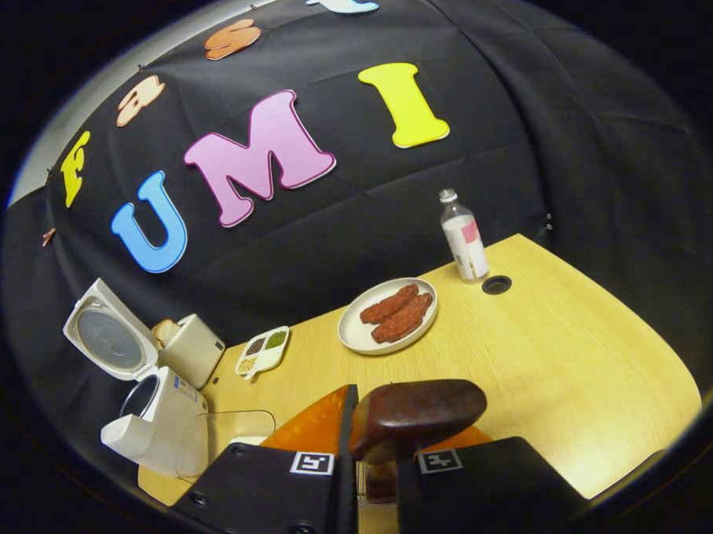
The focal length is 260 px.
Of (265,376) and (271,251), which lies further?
(271,251)

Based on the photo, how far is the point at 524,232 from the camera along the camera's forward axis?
0.662m

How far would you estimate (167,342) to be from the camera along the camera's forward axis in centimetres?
51.6

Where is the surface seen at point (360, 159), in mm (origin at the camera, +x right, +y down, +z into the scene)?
(7, -302, 573)

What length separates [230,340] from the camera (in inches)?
30.47

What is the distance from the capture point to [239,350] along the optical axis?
25.90 inches

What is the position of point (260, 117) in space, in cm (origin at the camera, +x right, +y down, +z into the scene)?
(-25.7, -44.3, 51.2)

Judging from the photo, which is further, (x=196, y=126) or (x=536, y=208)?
(x=536, y=208)

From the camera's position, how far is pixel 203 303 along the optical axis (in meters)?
0.717

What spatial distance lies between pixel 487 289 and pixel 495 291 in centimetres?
1.8

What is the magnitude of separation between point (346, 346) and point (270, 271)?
358mm

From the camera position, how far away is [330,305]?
72.7 cm

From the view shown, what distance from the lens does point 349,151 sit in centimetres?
56.4

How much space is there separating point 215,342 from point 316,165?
2.128ft

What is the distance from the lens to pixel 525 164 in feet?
1.900

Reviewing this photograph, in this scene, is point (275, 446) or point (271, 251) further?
point (271, 251)

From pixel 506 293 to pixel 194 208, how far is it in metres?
0.797

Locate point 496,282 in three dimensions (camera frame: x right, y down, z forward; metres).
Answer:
(0.250, 0.030, 0.399)

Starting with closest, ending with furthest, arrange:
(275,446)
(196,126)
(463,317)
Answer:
(275,446)
(463,317)
(196,126)

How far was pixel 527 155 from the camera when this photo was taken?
0.568 meters

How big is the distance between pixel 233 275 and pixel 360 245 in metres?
0.386

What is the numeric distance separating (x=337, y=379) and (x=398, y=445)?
352 millimetres

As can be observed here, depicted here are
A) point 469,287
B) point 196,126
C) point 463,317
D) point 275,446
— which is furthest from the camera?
point 196,126
